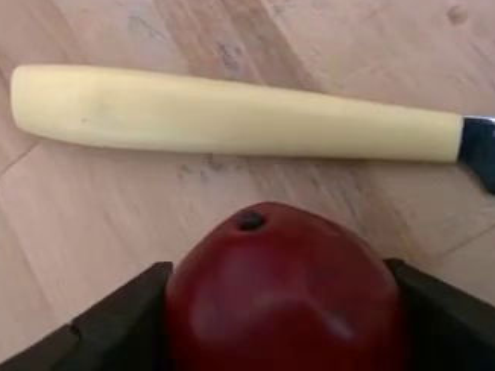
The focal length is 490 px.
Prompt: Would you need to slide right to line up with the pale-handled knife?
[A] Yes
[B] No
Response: B

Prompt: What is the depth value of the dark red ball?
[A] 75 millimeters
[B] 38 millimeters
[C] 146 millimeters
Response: A

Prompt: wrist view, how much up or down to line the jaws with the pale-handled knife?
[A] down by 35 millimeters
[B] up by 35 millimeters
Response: B

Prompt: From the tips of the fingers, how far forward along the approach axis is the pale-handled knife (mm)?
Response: 12 millimeters.

